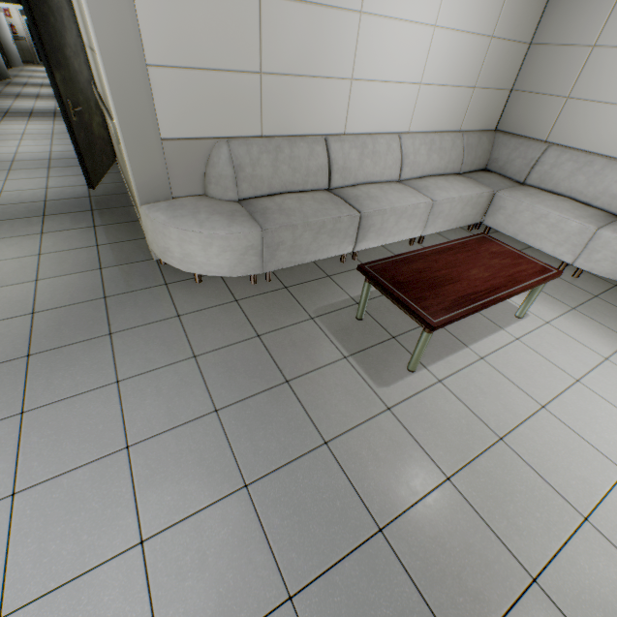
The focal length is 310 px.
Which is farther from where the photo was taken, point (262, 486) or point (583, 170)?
point (583, 170)

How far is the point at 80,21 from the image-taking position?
12.2 feet

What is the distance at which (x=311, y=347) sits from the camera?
2.44 meters

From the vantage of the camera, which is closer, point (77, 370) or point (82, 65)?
point (77, 370)

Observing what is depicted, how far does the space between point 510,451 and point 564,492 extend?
30cm

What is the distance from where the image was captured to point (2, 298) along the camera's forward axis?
8.46 feet

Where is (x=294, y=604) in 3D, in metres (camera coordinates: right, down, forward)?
(-0.06, 1.24, 1.29)

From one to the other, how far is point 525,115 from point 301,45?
3499 mm

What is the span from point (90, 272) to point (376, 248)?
305 centimetres

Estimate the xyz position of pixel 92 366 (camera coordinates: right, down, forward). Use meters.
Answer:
(-1.48, 0.40, 2.13)

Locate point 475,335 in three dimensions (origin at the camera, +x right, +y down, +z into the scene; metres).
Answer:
(1.46, 0.24, 2.70)

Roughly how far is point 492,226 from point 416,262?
2485 mm

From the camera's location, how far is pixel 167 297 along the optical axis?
2759mm

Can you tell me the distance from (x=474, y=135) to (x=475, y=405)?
158 inches

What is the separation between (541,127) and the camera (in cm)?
422

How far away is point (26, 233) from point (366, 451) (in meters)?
4.13

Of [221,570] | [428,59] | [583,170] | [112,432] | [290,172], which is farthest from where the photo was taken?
[583,170]

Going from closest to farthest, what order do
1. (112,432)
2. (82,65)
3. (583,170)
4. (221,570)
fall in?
(221,570)
(112,432)
(583,170)
(82,65)

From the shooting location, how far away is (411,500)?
1.64m

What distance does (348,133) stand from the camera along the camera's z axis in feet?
11.5

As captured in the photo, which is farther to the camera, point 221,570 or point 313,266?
point 313,266

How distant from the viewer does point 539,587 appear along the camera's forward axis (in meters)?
1.40

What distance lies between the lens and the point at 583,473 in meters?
1.83
